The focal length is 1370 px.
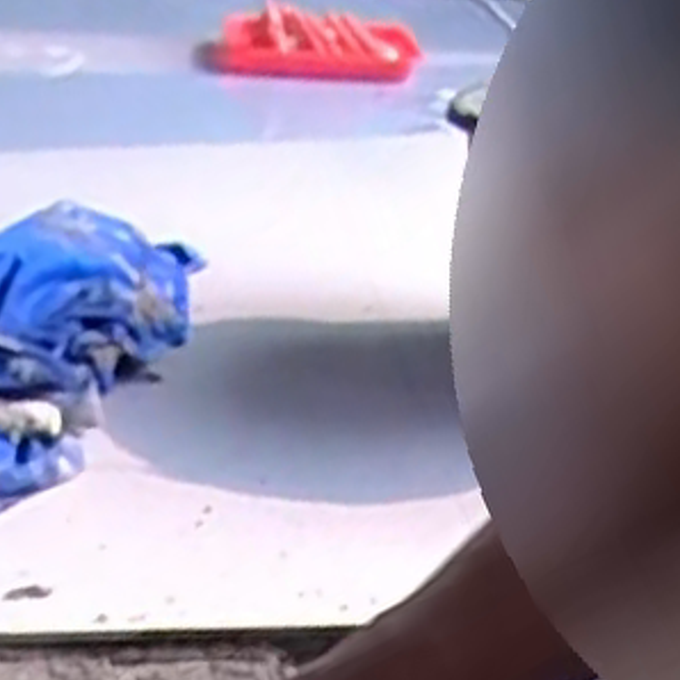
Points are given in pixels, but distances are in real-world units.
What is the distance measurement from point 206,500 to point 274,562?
0.073m

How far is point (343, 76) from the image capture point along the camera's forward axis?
66.07 inches

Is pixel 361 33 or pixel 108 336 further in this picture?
pixel 361 33

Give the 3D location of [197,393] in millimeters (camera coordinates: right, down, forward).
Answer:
(-97, 36, 930)

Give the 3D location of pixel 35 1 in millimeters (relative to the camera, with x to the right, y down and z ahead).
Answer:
(-469, -522, 2126)

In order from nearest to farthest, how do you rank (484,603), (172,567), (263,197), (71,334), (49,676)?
1. (484,603)
2. (49,676)
3. (172,567)
4. (71,334)
5. (263,197)

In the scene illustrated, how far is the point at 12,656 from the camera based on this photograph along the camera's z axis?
67.9 centimetres

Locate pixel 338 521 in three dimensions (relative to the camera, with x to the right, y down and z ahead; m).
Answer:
(-0.001, 0.105, 0.792)

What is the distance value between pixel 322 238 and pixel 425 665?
3.940 ft

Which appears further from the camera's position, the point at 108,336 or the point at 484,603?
the point at 108,336

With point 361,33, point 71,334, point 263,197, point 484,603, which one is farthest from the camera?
point 361,33

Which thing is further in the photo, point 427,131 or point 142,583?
point 427,131

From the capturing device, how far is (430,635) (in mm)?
384

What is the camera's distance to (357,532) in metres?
0.779

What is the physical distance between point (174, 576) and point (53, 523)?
8.9cm

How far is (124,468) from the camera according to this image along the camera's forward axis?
2.711ft

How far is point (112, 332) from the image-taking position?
93.0cm

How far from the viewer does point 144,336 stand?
3.130 ft

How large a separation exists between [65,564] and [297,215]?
0.841 m

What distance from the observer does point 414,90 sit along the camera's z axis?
1687mm

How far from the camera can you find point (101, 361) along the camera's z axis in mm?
912

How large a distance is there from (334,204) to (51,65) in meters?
0.421

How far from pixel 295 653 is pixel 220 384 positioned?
283 mm
